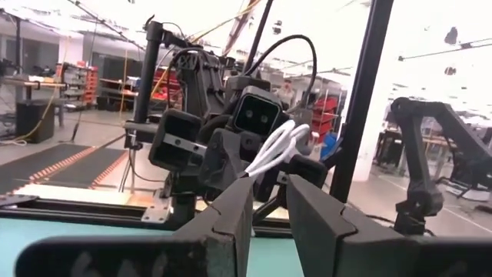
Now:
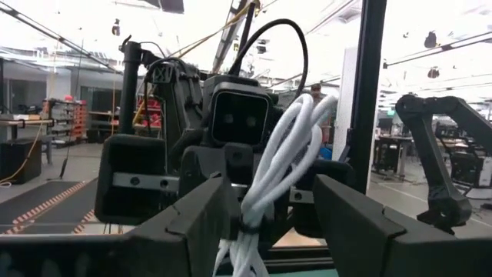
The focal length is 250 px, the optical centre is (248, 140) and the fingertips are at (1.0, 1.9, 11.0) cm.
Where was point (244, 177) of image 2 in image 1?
[249, 157]
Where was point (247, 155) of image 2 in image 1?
[256, 142]
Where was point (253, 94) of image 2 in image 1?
[269, 100]
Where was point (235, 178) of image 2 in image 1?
[244, 156]
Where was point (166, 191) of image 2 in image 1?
[196, 153]
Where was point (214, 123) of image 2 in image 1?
[238, 115]
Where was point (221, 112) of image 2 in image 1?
[244, 108]
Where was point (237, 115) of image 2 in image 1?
[255, 112]
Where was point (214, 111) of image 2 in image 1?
[240, 107]
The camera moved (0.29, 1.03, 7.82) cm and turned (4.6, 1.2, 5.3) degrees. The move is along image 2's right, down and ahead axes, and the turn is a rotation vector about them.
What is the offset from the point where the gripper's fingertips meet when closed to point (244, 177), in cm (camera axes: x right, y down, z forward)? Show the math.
In image 1: (249, 157)
Lens distortion: small
Corrected for the turn = (249, 157) rotated by (-4.6, -1.2, -5.3) degrees = (246, 177)
Shift in x = 246 - 244 = 2 px, too small to triangulate
Depth by eye ≈ 18.6 cm
Right of the camera = (x - centre x) · depth / focal length = (244 - 248) · 18.6 / 250 = -0.3 cm
Down from the camera = (y - centre y) · depth / focal length = (177 - 140) · 18.6 / 250 = 2.8 cm
From the fingertips = (right, down, depth) - fingertips = (-0.3, 2.8, 18.6) - (1.0, 1.9, 11.0) = (-1.3, 0.9, 7.6) cm
Between the fingers? no
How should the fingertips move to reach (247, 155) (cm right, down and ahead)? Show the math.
In image 1: (256, 142)
Lens distortion: small
Corrected for the turn = (256, 142) rotated by (-4.6, -1.2, -5.3) degrees = (252, 162)
Shift in y = 162 - 155 = 7 px, too small to triangulate
Depth by eye ≈ 19.2 cm
Right of the camera = (x - centre x) · depth / focal length = (247 - 248) · 19.2 / 250 = -0.1 cm
Down from the camera = (y - centre y) · depth / focal length = (155 - 140) · 19.2 / 250 = 1.2 cm
From the fingertips = (right, down, depth) - fingertips = (-0.1, 1.2, 19.2) - (1.0, 1.9, 11.0) = (-1.1, -0.7, 8.2) cm
Between the fingers? no
